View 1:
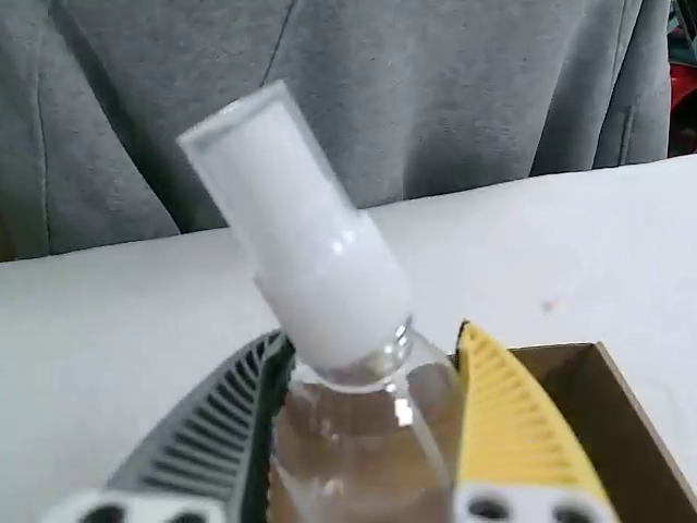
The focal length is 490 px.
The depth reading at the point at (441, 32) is 366 mm.
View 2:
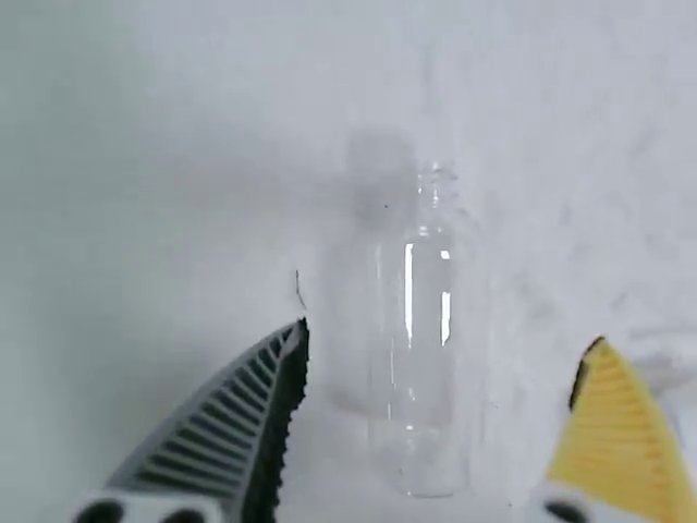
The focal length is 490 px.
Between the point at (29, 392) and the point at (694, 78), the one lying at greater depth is the point at (29, 392).
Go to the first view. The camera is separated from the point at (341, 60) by 352 mm.
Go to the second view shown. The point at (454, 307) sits 183 mm from the camera.
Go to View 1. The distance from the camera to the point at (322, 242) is 95 mm.
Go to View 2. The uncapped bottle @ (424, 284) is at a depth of 183 mm.
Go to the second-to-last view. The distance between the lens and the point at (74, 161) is 359 mm.
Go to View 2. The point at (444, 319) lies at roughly 185 mm from the camera.
